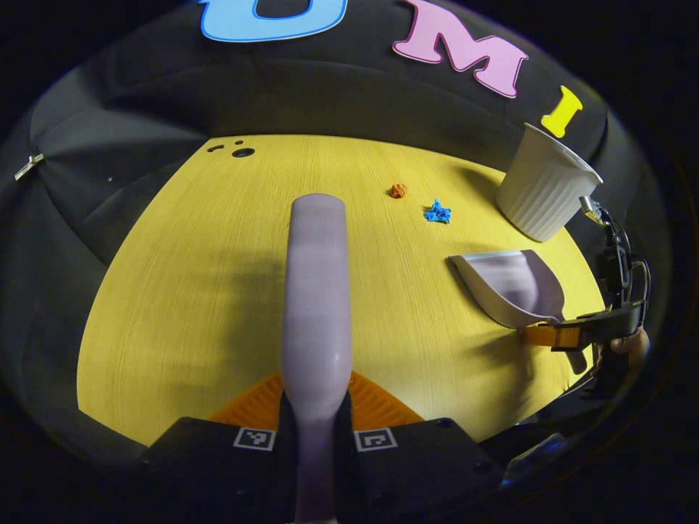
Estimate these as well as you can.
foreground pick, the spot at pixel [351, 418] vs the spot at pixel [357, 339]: spot at pixel [351, 418]
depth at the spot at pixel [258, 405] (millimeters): 88
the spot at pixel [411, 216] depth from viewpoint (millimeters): 385
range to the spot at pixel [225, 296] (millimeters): 232
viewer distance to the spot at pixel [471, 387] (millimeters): 215
